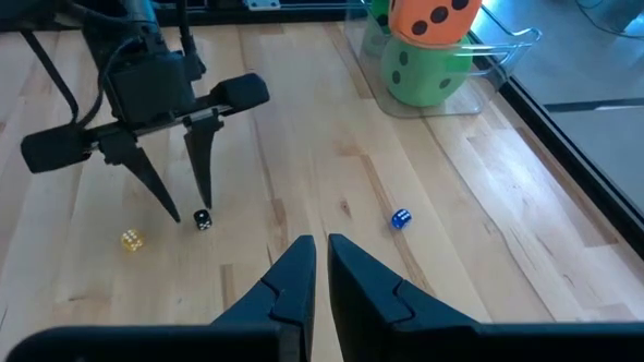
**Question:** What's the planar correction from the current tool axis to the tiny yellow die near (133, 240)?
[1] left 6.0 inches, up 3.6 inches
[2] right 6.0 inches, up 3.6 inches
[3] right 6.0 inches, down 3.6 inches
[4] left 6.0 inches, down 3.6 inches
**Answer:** [4]

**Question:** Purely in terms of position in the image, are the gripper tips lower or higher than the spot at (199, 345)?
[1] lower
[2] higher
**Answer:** [2]

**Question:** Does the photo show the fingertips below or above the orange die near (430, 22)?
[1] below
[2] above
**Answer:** [1]

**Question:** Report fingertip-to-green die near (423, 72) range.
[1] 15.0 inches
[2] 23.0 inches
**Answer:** [1]

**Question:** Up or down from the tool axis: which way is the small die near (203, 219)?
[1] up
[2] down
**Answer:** [2]

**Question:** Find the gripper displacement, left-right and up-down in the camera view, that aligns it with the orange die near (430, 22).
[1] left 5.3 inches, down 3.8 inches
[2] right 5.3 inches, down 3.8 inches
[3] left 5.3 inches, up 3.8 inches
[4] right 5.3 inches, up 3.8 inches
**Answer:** [4]

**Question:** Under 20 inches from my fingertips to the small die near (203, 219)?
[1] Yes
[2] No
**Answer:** [1]

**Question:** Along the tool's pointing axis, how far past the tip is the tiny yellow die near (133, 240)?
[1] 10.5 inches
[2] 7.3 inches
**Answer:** [2]

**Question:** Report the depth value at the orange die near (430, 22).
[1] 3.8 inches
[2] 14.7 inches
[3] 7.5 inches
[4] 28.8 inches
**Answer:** [2]

